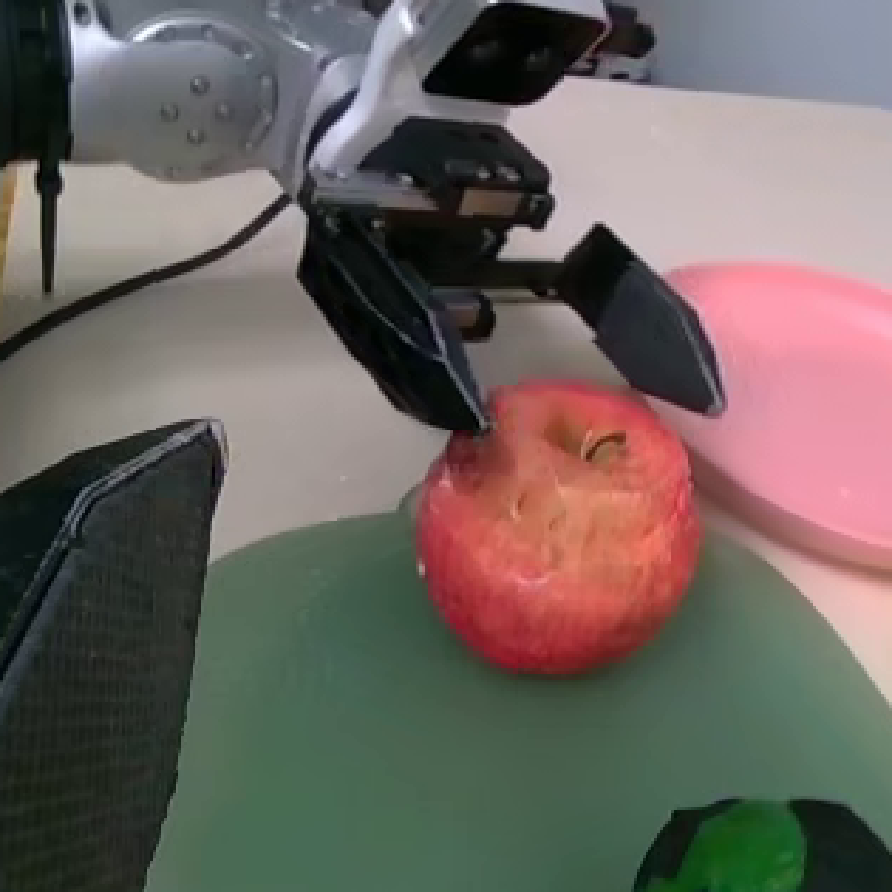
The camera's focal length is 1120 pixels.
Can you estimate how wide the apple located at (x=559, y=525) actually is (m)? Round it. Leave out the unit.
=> 0.08
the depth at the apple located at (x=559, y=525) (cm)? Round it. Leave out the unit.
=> 28
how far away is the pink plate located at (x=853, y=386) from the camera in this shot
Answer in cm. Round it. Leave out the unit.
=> 47
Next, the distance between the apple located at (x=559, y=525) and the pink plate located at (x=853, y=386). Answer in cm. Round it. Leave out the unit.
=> 24
